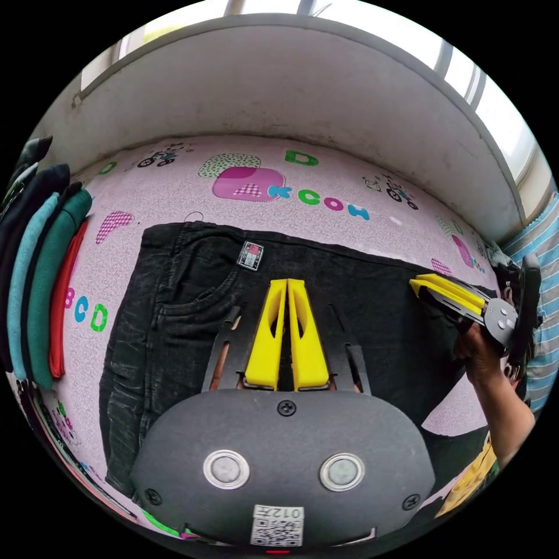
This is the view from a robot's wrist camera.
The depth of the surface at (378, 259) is 29.1 cm.
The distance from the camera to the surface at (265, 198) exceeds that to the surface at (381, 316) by 8.5 cm.
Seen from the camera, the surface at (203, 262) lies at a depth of 21.0 cm.
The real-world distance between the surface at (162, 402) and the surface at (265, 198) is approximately 39.6 cm.
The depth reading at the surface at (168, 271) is 19.3 cm.
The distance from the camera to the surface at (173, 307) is 17.5 cm.
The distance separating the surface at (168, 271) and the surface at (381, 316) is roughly 33.0 cm.
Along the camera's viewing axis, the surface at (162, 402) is 13.7 cm out.
